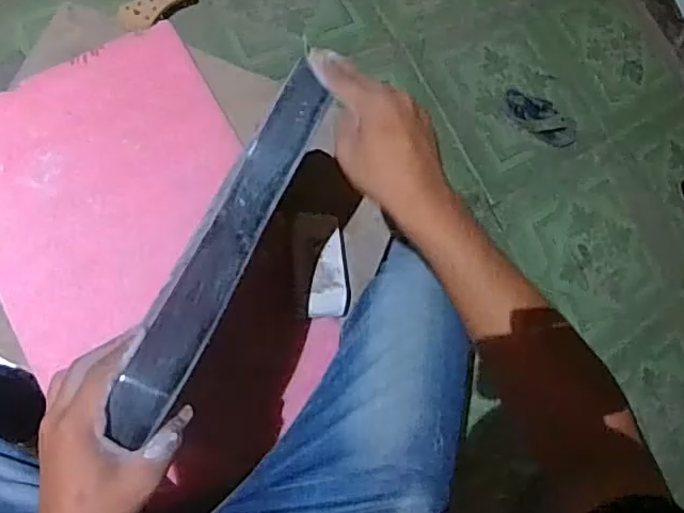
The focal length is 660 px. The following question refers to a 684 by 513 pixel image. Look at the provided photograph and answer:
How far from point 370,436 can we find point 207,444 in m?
0.204

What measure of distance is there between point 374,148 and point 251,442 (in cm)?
36.4

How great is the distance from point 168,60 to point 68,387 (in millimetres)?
490

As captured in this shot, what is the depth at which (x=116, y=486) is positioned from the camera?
1.259 feet

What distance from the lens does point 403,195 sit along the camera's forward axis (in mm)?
483

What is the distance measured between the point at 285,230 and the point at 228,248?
0.267 metres

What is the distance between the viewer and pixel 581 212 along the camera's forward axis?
136.5 cm

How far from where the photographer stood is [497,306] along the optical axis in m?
0.449

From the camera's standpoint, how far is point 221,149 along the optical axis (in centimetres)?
75.6

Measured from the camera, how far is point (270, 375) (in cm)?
71.4

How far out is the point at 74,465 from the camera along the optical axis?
0.376 meters

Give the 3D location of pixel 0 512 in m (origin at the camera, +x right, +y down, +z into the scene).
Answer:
(-0.287, 0.243, 0.500)

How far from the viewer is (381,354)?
64.9 cm

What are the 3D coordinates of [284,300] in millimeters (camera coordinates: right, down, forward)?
(-63, 48, 726)

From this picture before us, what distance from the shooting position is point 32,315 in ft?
2.159

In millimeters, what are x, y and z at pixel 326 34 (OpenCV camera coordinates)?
(-21, -452, 1297)
